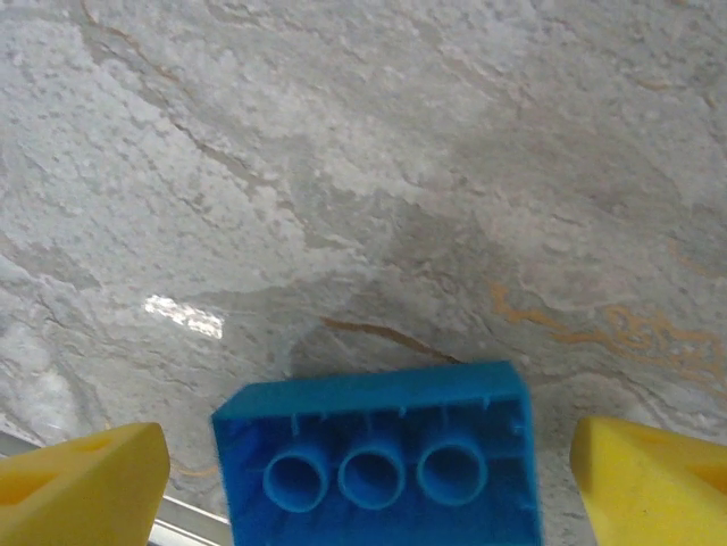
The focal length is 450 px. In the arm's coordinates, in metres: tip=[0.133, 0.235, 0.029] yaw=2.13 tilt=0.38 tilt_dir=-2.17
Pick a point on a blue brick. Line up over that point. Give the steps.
Blue brick: pixel (407, 457)
Going straight down, the gripper lands at: (370, 441)
Gap right in the image ≈ 0.008 m
Gap up in the image ≈ -0.003 m
Image right, in the arm's axes = (cos(yaw), sin(yaw)) = (cos(2.13), sin(2.13)) = (-0.531, 0.848)
Image up, in the arm's axes = (-sin(yaw), cos(yaw)) = (-0.848, -0.531)
Move = gap right × image right + gap up × image up = 0.008 × (-0.531, 0.848) + (-0.003) × (-0.848, -0.531) = (-0.002, 0.008) m
Goal = tip + move = (0.133, 0.235) + (-0.002, 0.008) = (0.131, 0.243) m
Distance to move = √((-0.002)² + 0.008²) = 0.008 m
Already lined up (within 0.02 m)? 0.008 < 0.02, so yes
